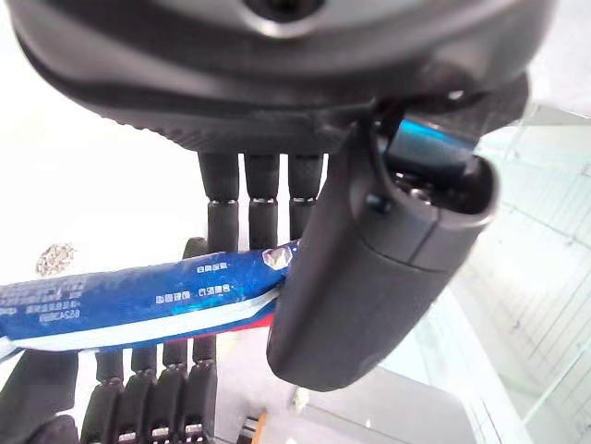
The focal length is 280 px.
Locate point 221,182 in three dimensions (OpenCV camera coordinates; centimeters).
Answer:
(-3.4, -2.2, 12.7)

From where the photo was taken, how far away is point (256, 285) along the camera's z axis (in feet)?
0.30

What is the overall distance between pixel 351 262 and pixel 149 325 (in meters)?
0.07

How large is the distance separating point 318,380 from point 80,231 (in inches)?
19.20

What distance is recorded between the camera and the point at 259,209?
5.19 inches

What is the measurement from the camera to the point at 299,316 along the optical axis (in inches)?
2.52

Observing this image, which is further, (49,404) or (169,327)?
(49,404)

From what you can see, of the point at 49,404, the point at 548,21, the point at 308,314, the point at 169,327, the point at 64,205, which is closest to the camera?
the point at 548,21

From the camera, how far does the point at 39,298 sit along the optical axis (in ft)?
0.30

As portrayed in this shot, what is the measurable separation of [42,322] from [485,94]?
5.04 inches

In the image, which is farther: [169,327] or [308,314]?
[169,327]

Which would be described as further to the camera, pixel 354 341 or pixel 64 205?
pixel 64 205

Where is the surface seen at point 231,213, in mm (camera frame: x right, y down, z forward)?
(-31, -8, 134)

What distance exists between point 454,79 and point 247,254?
78 millimetres

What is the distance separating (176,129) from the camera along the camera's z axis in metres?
0.06

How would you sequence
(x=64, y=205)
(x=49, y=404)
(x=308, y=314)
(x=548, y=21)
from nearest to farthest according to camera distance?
(x=548, y=21), (x=308, y=314), (x=49, y=404), (x=64, y=205)

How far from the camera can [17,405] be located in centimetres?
10.6

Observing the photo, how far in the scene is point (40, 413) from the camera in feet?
0.36

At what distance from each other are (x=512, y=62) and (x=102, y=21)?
2.41 inches

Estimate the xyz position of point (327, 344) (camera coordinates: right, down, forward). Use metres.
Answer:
(0.007, 0.026, 0.064)

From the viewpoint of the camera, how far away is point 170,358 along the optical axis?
155mm

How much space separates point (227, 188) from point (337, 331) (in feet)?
0.29

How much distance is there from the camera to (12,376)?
0.362 feet
